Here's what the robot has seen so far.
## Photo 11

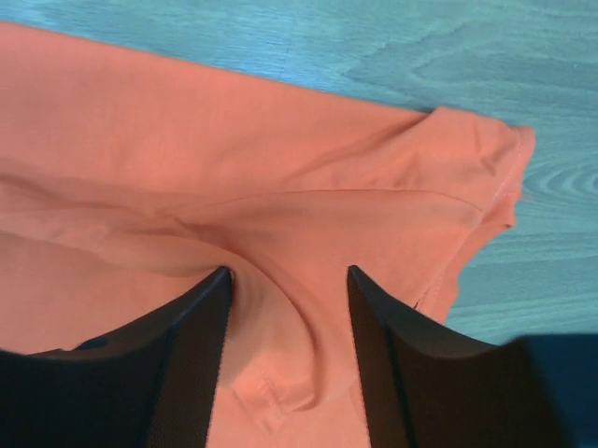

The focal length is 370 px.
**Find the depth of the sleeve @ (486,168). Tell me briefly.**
About 0.20 meters from the camera.

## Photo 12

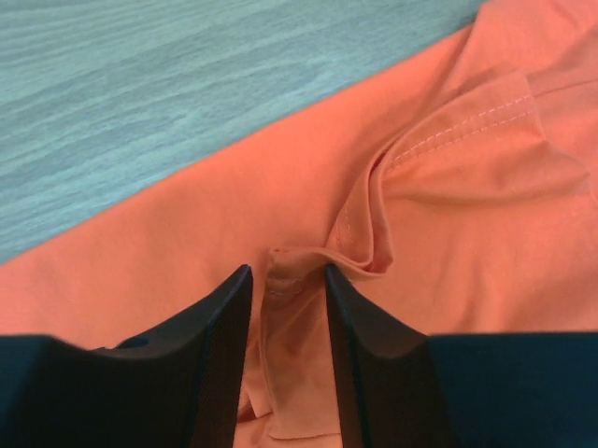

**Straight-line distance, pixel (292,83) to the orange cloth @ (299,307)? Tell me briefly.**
My estimate is 0.10 meters.

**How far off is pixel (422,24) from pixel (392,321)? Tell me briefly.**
Somewhere around 0.14 meters.

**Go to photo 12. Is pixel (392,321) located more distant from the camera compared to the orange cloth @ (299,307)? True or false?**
false

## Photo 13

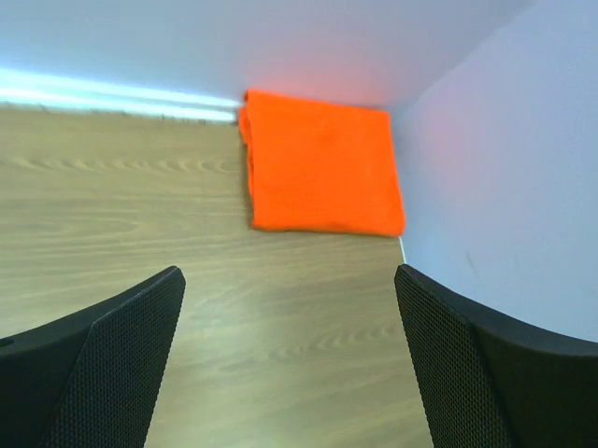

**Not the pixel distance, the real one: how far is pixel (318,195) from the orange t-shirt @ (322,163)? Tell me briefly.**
I get 0.05 meters.

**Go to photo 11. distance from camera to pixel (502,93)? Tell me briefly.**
The depth is 0.22 meters.

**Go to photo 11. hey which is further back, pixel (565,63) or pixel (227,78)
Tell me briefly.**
It's pixel (565,63).

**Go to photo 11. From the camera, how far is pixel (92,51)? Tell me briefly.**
Its depth is about 0.15 meters.

